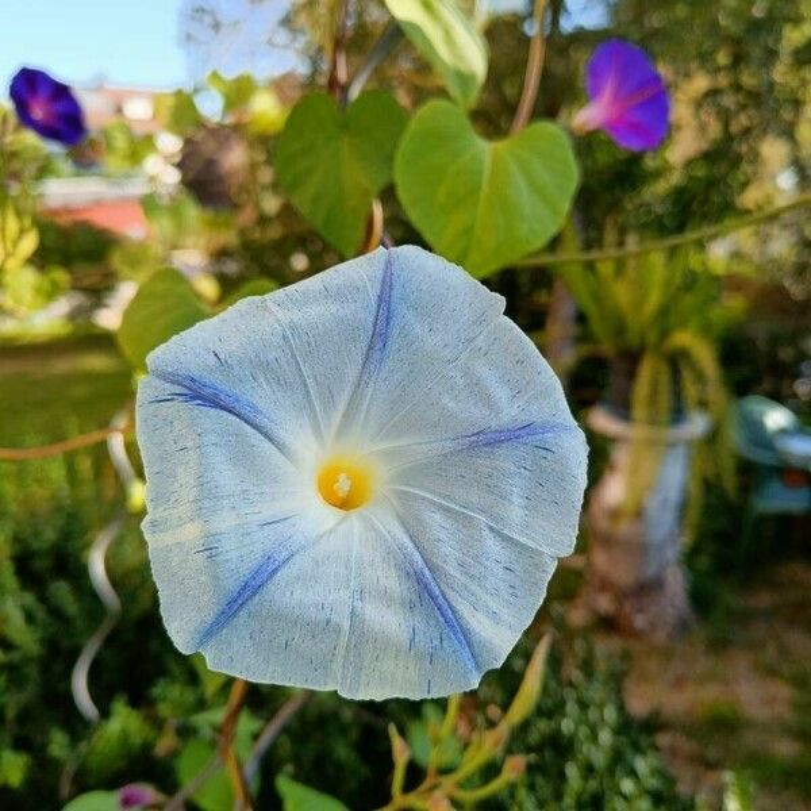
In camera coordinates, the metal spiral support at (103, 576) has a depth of 0.755 m.
